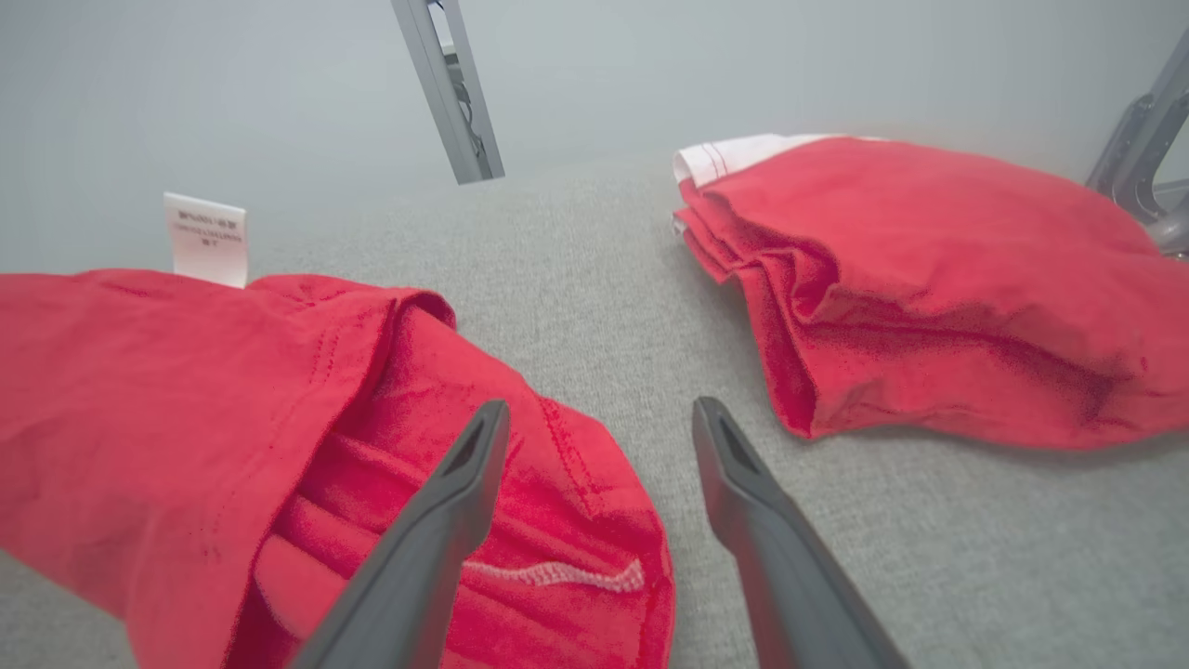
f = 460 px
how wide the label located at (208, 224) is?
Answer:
2.5 cm
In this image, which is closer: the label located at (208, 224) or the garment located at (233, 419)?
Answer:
The garment
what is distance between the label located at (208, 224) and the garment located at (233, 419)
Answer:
7.4 cm
